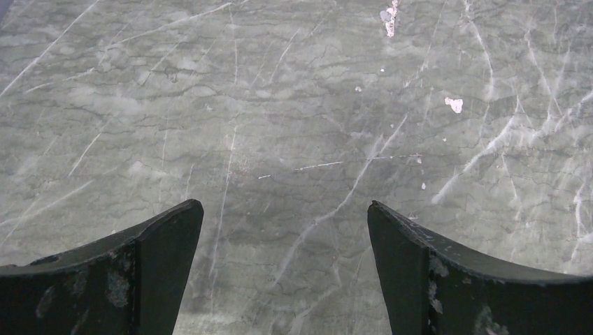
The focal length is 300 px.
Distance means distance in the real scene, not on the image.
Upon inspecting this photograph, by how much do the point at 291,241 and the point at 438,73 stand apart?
148 mm

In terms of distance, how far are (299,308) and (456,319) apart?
0.344ft

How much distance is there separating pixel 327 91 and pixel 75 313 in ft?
0.563

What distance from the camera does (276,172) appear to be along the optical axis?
18.1 cm

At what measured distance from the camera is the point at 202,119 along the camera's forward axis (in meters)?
0.192

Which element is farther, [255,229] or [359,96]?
[359,96]

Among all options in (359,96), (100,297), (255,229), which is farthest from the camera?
(359,96)

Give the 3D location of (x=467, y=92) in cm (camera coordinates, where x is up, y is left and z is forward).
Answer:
(5.1, -11.4, 19.8)

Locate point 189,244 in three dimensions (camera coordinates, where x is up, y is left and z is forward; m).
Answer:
(-0.033, 0.047, 0.133)

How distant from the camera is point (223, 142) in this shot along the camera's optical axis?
187 mm

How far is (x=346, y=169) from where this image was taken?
0.182 meters

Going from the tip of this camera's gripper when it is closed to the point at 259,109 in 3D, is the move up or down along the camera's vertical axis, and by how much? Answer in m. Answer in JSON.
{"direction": "up", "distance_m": 0.056}

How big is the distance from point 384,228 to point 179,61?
6.83 inches

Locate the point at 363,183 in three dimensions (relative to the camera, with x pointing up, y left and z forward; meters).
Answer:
(-0.009, -0.040, 0.179)

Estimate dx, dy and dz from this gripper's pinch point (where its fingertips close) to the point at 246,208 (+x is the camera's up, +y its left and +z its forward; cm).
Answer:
(-0.5, 2.2, 2.5)

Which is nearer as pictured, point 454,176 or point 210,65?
point 454,176

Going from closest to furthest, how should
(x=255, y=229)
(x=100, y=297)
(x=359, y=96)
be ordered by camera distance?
(x=100, y=297), (x=255, y=229), (x=359, y=96)

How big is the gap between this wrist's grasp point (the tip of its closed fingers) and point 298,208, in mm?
27

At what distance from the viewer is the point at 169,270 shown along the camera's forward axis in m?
0.112

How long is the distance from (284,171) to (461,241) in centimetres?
10.8

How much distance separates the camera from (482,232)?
0.559ft

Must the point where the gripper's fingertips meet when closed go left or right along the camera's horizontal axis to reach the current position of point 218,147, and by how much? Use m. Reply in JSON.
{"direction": "left", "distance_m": 0.041}

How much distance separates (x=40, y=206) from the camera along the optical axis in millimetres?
175

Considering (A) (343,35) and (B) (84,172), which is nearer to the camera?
(B) (84,172)

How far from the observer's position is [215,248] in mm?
168

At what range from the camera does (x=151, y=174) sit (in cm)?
18.1

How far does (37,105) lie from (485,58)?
303 millimetres
